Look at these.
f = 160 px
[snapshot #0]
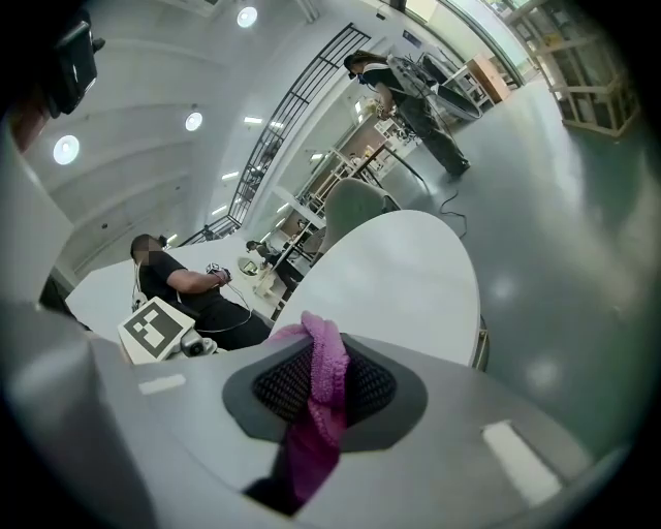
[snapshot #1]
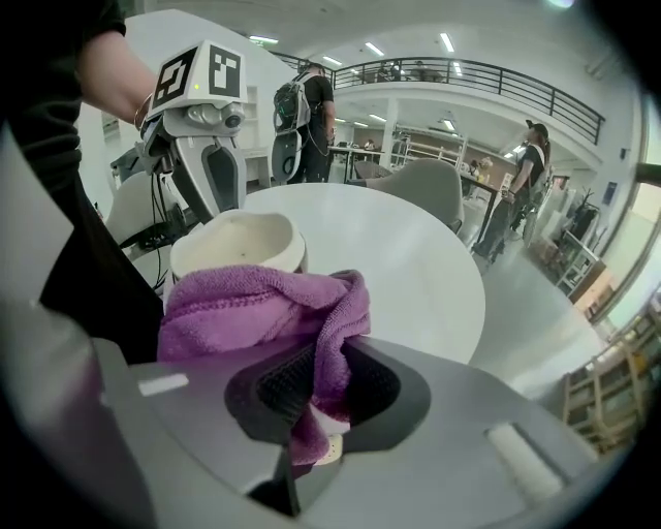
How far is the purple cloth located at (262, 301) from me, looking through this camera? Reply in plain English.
0.09 meters or so.
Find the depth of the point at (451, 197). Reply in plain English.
The camera is 0.52 meters from the point at (451, 197).
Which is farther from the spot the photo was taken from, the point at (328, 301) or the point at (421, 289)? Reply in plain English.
The point at (421, 289) is the more distant one.
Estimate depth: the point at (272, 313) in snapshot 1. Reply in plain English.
0.09 meters from the camera.
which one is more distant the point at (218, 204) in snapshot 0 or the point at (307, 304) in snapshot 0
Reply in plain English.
My answer is the point at (218, 204) in snapshot 0.
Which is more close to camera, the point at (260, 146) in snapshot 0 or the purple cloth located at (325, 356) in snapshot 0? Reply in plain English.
The purple cloth located at (325, 356) in snapshot 0 is closer to the camera.
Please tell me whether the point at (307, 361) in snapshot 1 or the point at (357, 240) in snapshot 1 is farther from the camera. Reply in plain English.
The point at (357, 240) in snapshot 1 is further away.
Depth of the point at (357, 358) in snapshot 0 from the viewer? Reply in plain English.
That's 0.08 meters.
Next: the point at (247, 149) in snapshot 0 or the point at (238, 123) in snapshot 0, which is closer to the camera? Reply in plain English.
The nearer one is the point at (238, 123) in snapshot 0.
